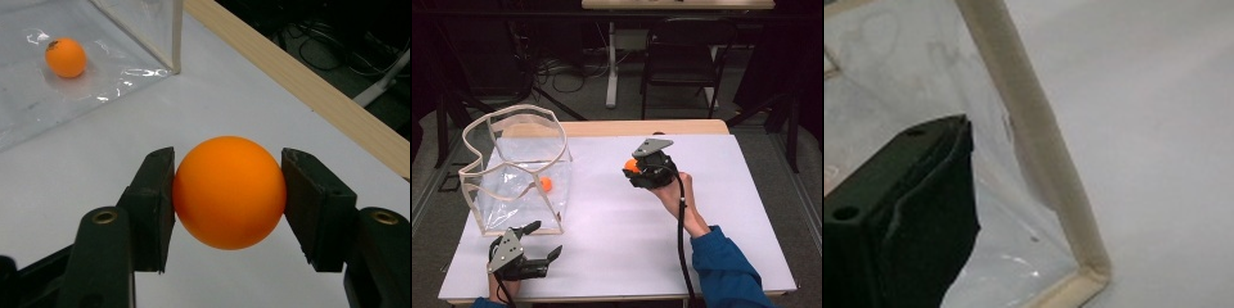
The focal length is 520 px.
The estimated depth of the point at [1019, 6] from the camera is 15.1 inches.
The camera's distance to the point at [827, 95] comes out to 12.7 inches.
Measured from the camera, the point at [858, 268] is 2.9 inches away.
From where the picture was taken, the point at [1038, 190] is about 6.4 inches away.
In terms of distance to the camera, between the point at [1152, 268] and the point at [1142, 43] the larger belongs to the point at [1142, 43].
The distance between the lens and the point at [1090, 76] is 11.1 inches.
